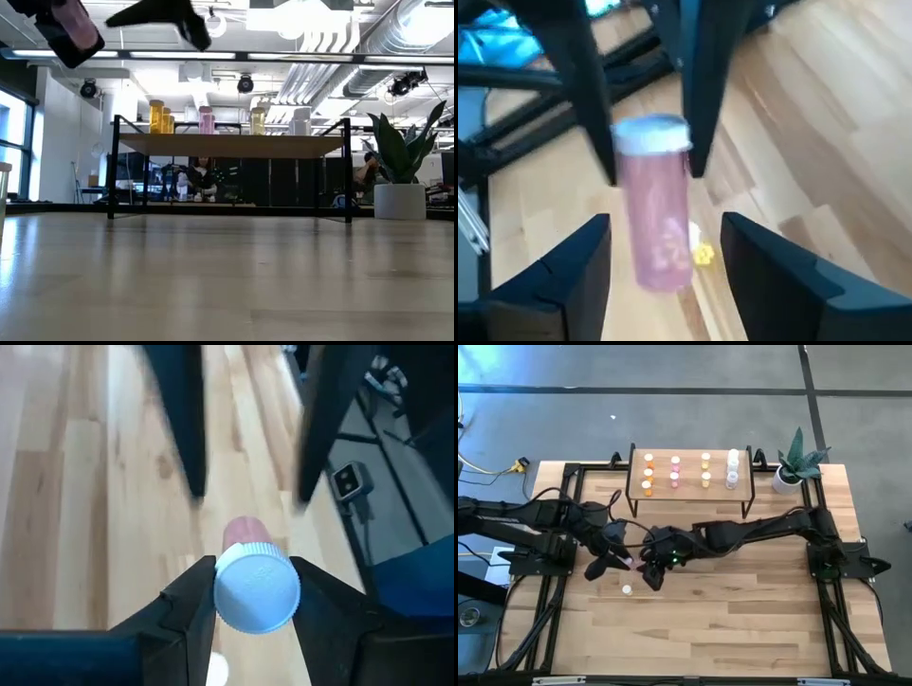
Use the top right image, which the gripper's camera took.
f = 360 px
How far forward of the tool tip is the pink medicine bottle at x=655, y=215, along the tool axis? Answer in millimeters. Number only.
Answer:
14
